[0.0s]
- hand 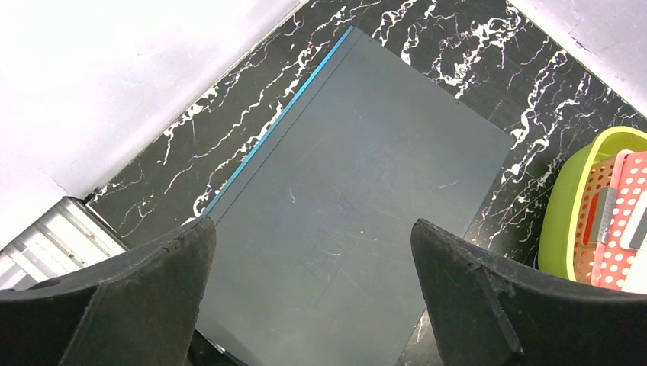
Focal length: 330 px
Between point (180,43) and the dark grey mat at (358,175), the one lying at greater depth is the dark grey mat at (358,175).
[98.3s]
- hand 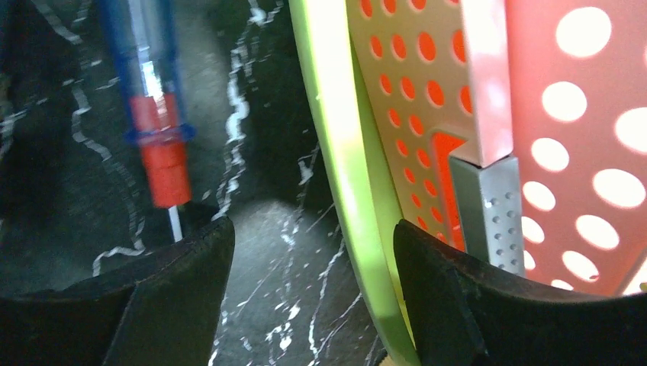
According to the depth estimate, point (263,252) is seventeen centimetres from the camera.
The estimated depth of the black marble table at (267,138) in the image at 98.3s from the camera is fifteen centimetres.
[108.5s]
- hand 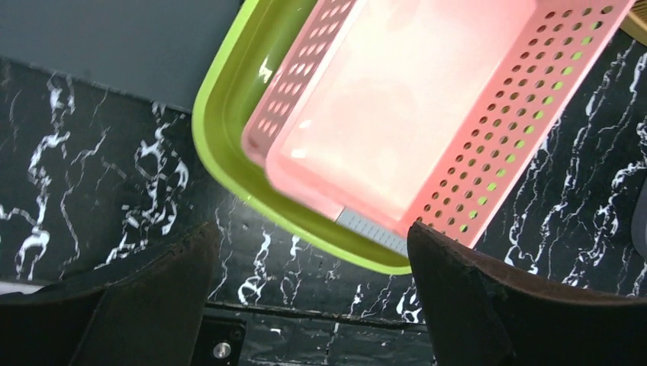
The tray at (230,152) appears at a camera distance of thirty-one centimetres.
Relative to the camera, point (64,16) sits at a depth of twenty-five centimetres.
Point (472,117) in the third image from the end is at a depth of forty-seven centimetres.
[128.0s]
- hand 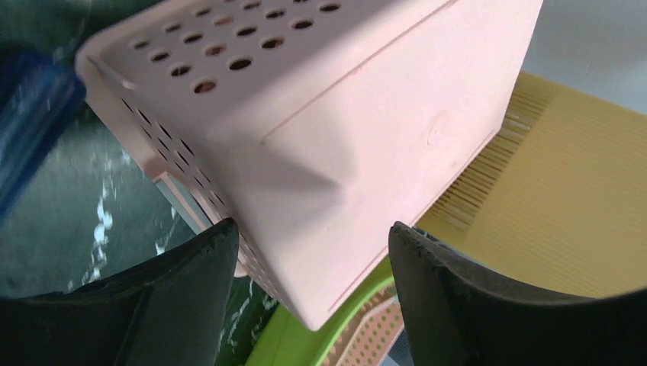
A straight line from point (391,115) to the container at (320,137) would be four centimetres long.
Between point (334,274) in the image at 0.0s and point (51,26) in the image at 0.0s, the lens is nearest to point (51,26) in the image at 0.0s.
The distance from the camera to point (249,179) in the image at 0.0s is forty centimetres.
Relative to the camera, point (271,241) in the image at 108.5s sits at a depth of thirty-seven centimetres.
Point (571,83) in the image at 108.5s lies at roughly twenty-eight centimetres from the camera.
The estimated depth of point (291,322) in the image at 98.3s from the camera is nineteen centimetres.
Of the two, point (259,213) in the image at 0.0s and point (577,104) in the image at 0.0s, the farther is point (577,104) in the image at 0.0s.
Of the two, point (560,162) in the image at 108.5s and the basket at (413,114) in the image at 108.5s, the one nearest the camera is the basket at (413,114) in the image at 108.5s.
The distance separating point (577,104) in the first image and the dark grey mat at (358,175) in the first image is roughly forty-three centimetres.
